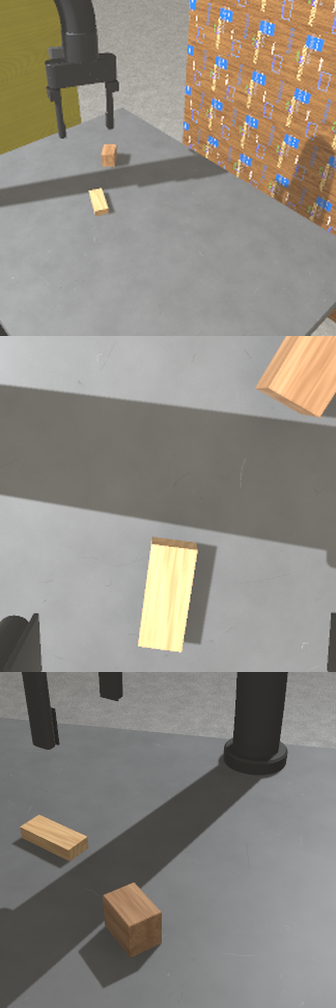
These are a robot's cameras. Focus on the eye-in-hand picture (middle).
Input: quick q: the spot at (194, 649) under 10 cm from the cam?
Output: no
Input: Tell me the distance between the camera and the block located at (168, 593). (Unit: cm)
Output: 31.4
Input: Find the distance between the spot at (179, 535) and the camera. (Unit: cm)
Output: 32.1
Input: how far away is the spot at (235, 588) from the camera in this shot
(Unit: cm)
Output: 33.0
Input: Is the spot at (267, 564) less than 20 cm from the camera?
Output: no
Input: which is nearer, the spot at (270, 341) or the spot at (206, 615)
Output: spot at (270, 341)
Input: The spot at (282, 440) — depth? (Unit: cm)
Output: 30.6
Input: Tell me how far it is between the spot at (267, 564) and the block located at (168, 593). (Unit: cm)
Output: 7.2
